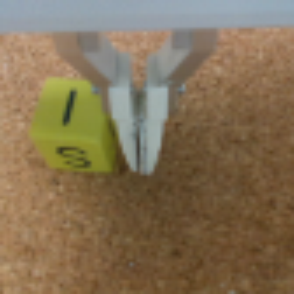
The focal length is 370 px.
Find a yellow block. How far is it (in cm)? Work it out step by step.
Position in the image: (71, 127)
Edge pixels: (33, 124), (110, 124)
Size in the image = 110 - 33 = 77 px
Physical size ~ 3.5 cm
Distance = focal length * physical size / size in the image = 370 * 3.5 / 77 = 16.8 cm
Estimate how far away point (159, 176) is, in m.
0.191
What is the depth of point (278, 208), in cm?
18.0
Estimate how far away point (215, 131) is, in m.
0.202
